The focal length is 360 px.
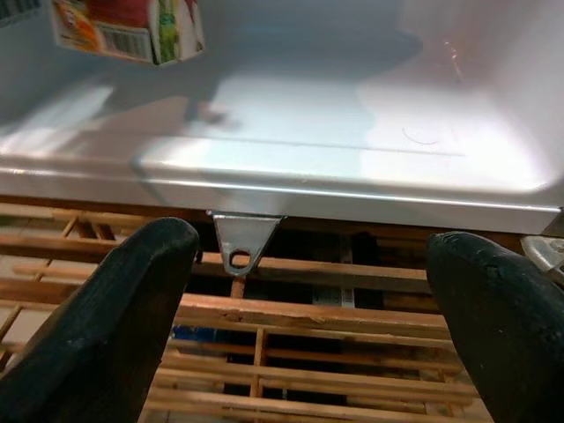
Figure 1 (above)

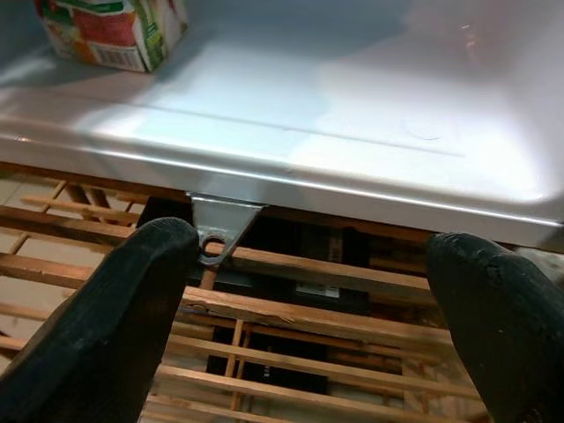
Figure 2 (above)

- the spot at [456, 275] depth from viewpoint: 8.4 cm
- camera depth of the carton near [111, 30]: 20.5 cm
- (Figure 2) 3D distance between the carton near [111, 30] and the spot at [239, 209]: 12.7 cm
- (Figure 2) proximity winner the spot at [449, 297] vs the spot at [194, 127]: the spot at [449, 297]
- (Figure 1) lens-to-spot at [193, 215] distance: 22.4 cm
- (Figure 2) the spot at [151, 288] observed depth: 7.1 cm
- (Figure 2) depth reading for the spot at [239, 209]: 19.8 cm
